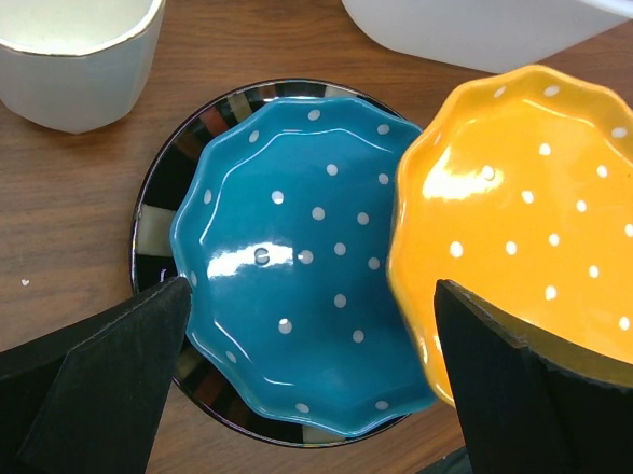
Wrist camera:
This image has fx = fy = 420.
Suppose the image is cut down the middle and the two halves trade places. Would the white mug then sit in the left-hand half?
no
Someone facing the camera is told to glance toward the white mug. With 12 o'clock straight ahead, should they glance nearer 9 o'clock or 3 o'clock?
3 o'clock
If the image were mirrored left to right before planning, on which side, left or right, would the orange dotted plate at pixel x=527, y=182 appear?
left
